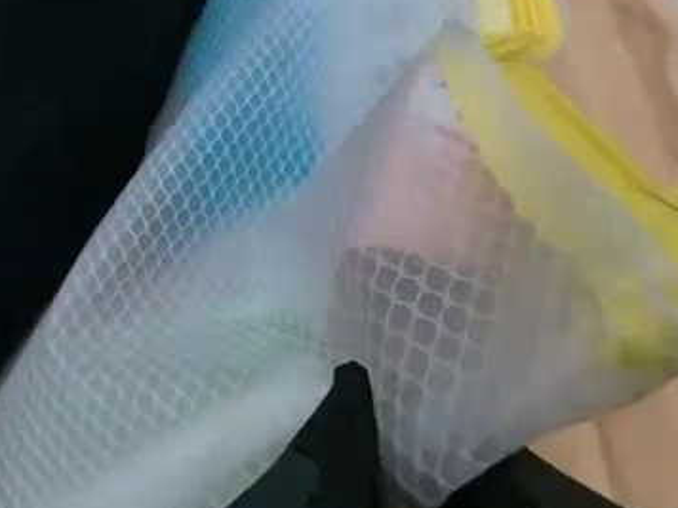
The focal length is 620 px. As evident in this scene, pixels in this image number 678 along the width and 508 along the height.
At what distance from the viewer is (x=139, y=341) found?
6.98 inches

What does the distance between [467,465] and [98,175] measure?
0.182 metres

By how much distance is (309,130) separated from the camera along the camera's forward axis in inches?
8.01

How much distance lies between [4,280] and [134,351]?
1.98 inches

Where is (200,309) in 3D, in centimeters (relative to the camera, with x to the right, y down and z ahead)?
(-4.1, 1.6, 18.0)

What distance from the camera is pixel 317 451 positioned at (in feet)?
0.235

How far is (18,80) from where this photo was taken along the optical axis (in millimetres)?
215

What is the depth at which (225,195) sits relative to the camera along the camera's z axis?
19.6 centimetres

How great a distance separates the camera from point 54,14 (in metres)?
0.232

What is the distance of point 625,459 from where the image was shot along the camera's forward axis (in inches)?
9.29

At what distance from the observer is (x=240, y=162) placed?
0.198 metres

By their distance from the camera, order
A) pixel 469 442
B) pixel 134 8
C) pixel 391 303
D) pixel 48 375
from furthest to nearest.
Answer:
pixel 134 8, pixel 48 375, pixel 391 303, pixel 469 442

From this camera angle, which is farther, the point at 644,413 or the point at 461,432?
the point at 644,413

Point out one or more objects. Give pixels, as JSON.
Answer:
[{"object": "mesh pouch", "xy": [347, 267]}]

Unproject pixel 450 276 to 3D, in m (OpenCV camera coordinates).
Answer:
(0.016, 0.004, 0.092)

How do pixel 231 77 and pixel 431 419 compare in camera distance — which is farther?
pixel 231 77

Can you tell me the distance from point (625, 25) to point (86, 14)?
0.295 metres

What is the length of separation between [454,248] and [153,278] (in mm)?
119
